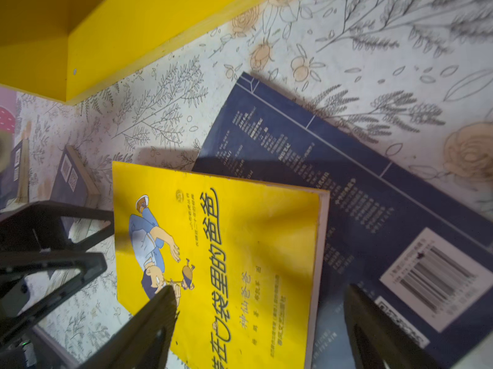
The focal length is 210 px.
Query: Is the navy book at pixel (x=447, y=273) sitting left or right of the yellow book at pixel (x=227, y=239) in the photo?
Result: Right.
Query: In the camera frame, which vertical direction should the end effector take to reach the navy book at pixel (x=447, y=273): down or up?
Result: Up.
